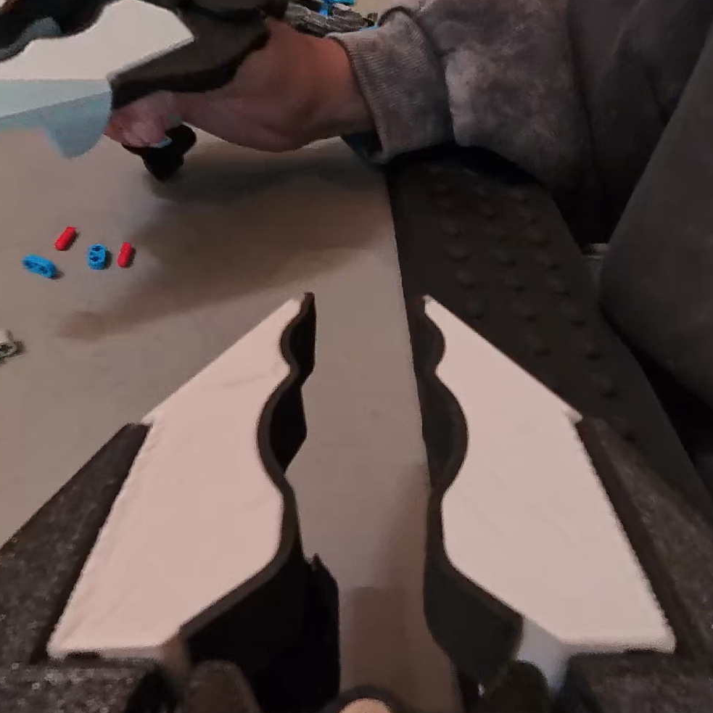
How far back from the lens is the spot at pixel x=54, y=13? About 21.9 centimeters from the camera.
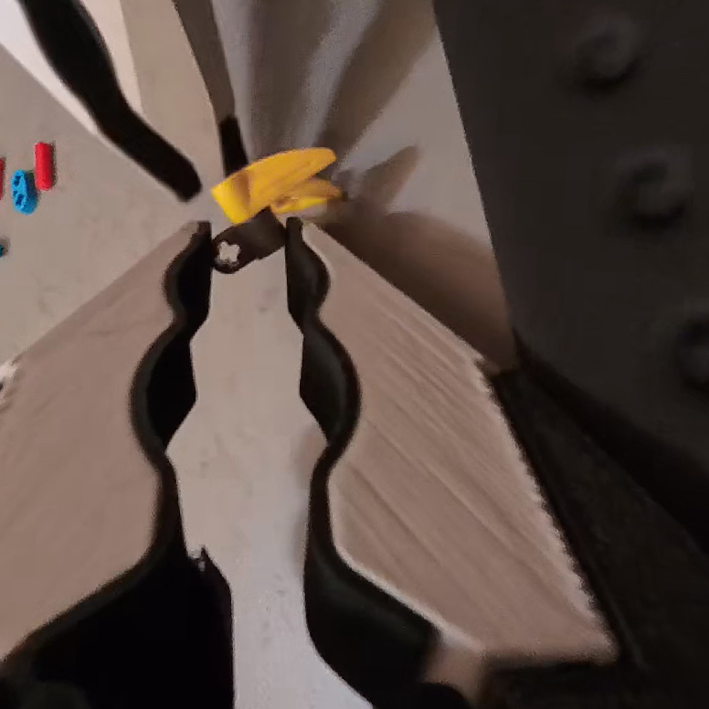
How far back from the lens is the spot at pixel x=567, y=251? About 10.5 centimeters from the camera.
